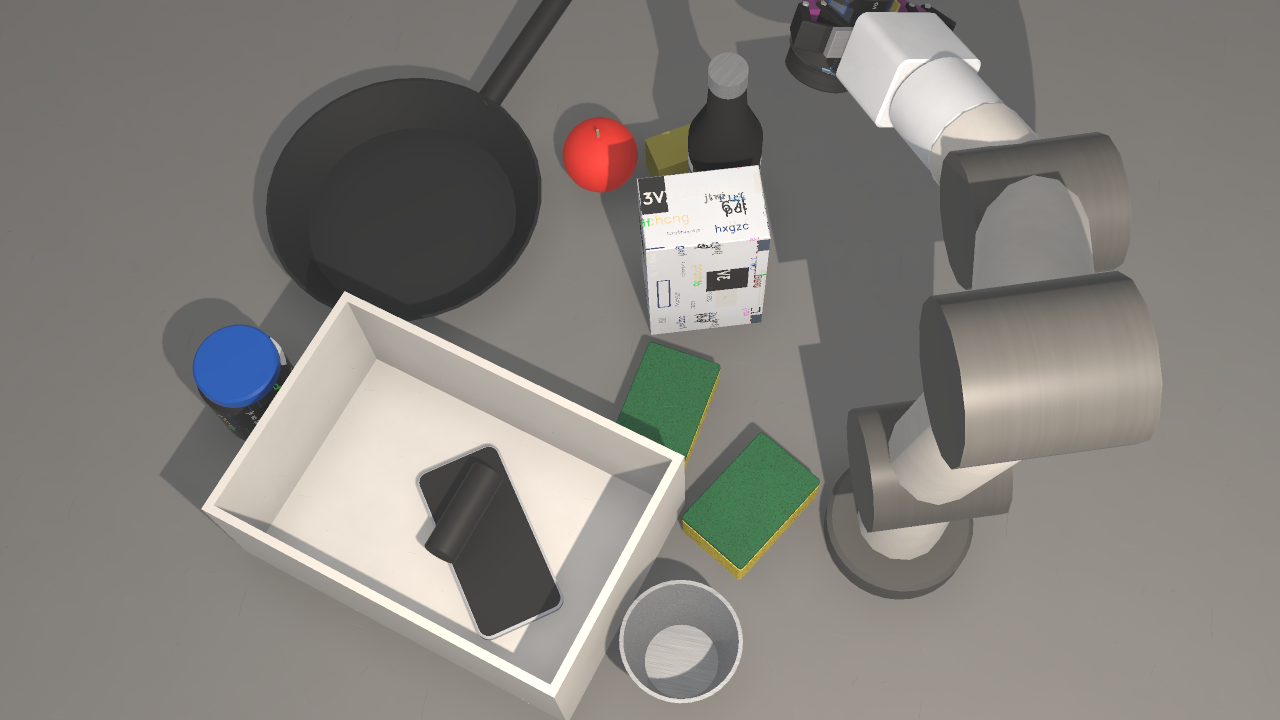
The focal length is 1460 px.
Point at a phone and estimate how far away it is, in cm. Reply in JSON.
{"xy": [495, 550], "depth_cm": 117.4}
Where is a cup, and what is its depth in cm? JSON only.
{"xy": [681, 641], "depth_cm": 114.8}
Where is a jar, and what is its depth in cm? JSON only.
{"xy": [240, 375], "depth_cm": 114.9}
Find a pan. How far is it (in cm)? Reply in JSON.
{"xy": [411, 189], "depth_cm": 131.2}
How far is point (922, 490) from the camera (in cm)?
95.0
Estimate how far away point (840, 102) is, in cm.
133.8
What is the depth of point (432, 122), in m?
1.332
